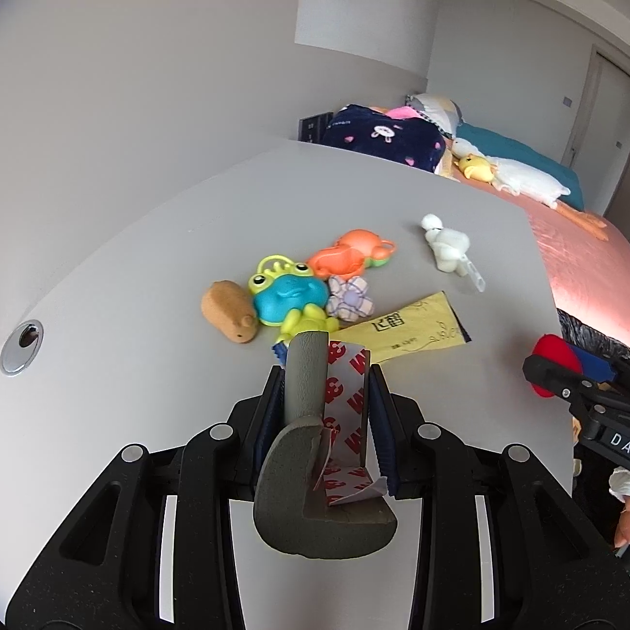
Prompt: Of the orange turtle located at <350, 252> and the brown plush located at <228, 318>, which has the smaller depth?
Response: brown plush

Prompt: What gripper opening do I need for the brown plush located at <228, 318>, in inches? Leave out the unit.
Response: 1.7

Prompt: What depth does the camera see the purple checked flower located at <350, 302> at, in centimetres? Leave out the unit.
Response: 22.3

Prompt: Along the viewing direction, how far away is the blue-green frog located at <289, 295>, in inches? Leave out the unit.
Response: 7.8

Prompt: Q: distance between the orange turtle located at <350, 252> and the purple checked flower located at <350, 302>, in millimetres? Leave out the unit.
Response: 48

